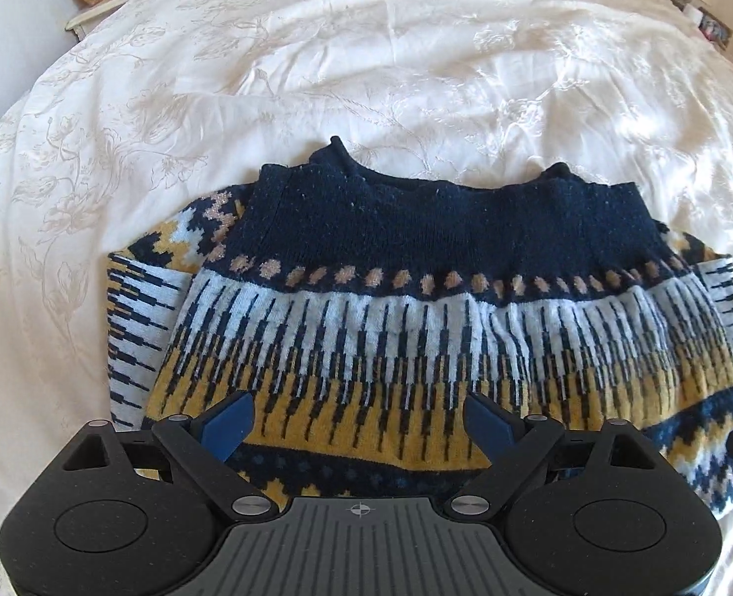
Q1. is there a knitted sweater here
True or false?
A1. True

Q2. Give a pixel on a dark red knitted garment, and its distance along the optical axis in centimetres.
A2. Not in this picture

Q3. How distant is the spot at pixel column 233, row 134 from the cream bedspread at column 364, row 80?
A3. 11.9 centimetres

